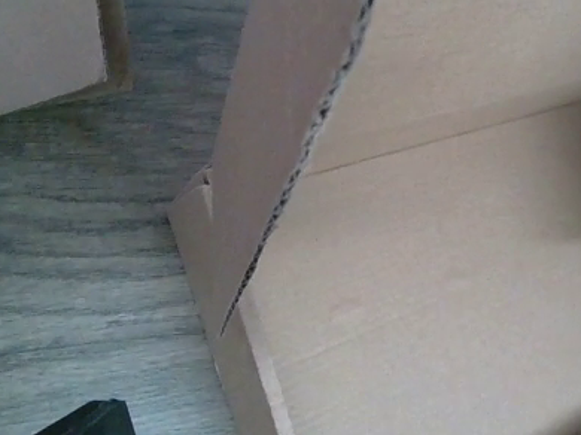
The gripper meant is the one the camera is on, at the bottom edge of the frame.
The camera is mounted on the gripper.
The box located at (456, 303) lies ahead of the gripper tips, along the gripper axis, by 16.2 centimeters.
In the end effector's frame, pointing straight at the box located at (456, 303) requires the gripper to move down.
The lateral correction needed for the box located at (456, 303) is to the right.
